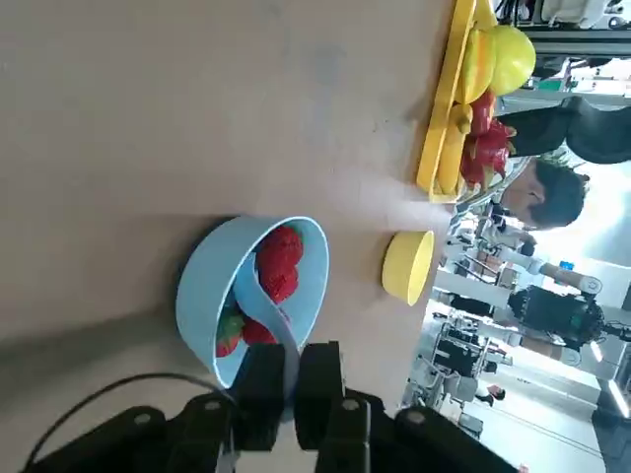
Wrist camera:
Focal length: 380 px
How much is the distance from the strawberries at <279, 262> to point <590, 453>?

758.0 cm

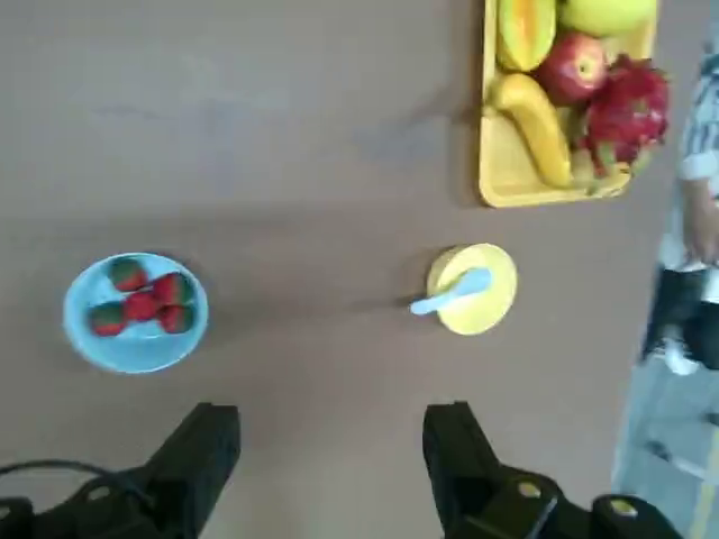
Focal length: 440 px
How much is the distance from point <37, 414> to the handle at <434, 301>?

43.8 cm

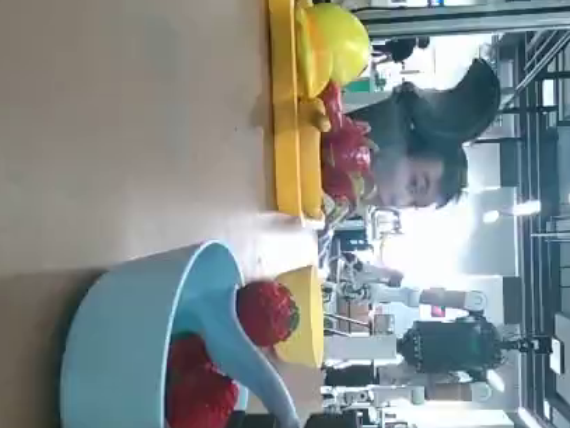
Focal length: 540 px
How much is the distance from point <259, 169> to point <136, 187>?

29.5 cm

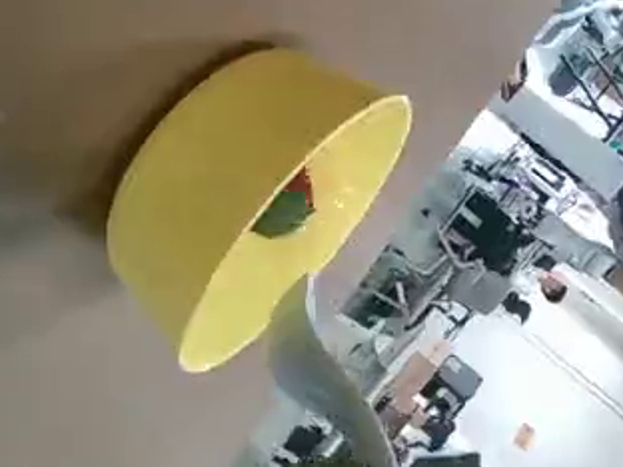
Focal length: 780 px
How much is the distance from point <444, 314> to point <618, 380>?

197.9 cm

